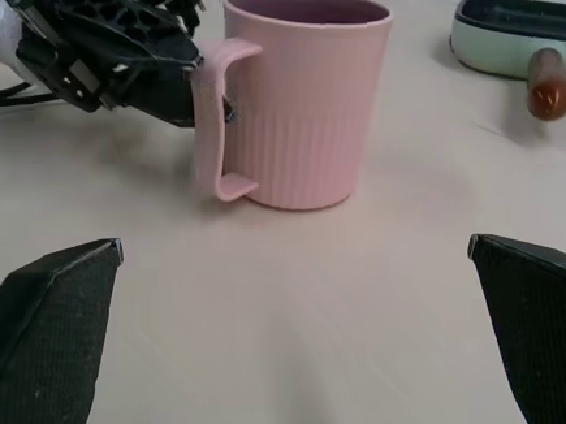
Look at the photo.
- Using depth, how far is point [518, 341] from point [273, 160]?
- approximately 18.8 cm
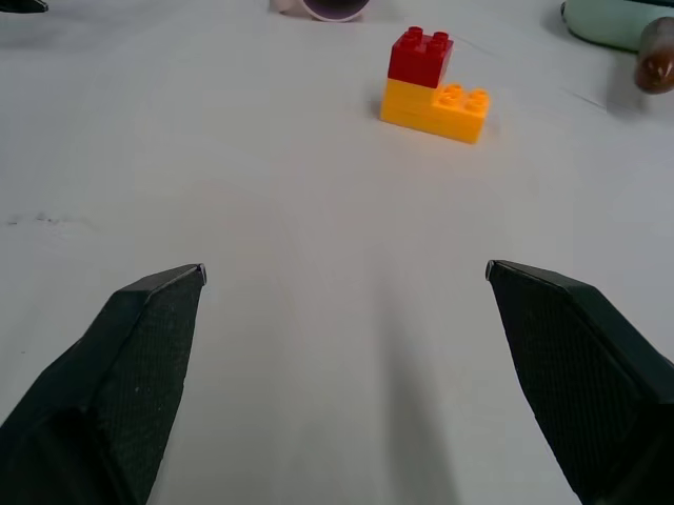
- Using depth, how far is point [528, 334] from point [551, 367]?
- approximately 1.0 cm
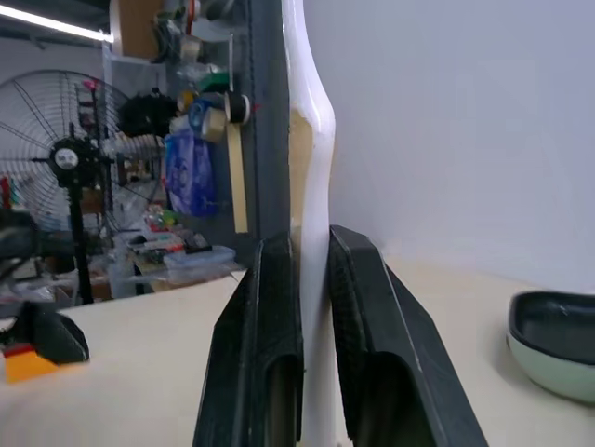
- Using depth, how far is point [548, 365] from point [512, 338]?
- approximately 3.8 cm
